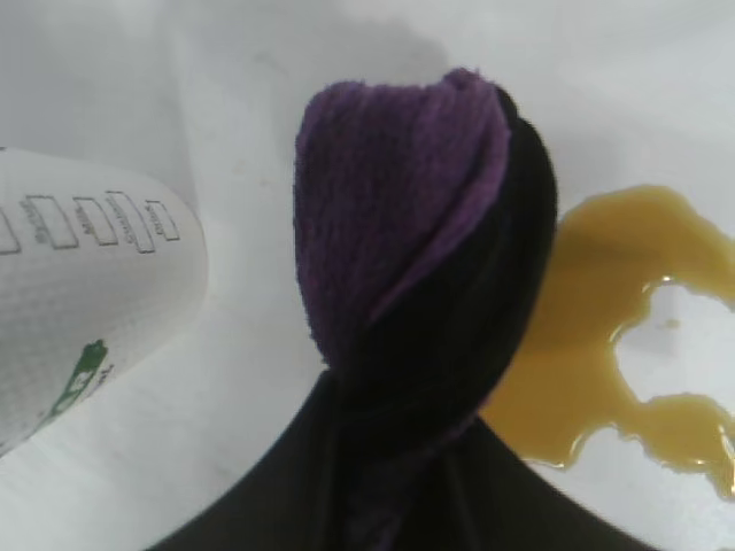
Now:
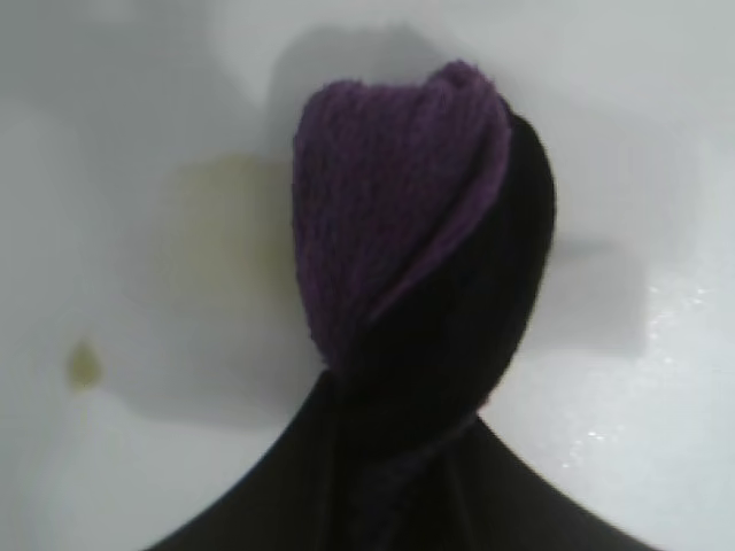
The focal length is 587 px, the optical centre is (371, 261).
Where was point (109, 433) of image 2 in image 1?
hidden
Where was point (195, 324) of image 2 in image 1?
[561, 351]
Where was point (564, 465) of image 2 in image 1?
out of view
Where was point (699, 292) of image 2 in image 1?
out of view
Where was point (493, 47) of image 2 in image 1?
out of view
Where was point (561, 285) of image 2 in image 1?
out of view
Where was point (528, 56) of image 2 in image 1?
out of view
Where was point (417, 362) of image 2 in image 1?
moved
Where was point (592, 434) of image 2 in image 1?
out of view
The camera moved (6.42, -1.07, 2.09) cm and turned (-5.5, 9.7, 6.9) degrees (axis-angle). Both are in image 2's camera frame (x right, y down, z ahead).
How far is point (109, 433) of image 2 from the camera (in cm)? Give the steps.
Match in image 1: hidden, so can't triangulate
Depth by eye ≈ 14.4 cm
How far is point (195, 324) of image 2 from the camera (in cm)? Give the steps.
Match in image 1: (561, 351)
Lens distortion: small
With the camera's turn undone = (561, 351) rotated by (5.5, -9.7, -6.9) degrees = (461, 275)
Parallax in x = 461 − 195 = 266 px
Pixels from centre = 461 − 371 = 90 px
Depth = (focal length × move right − pixels from centre × move ahead) / parallax = (587 × 6.42 − 90 × 2.09) / 266 = (3768.54 − 188.1) / 266 = 3580.44 / 266 = 13.5 cm
